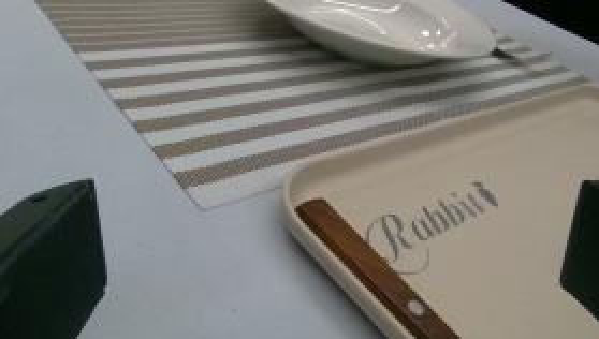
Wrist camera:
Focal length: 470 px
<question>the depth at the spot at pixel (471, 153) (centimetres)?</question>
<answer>28.9 centimetres.</answer>
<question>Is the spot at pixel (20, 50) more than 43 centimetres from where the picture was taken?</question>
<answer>No.</answer>
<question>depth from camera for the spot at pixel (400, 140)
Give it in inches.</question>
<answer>10.3 inches.</answer>
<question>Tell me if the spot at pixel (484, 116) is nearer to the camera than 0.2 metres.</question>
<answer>No.</answer>
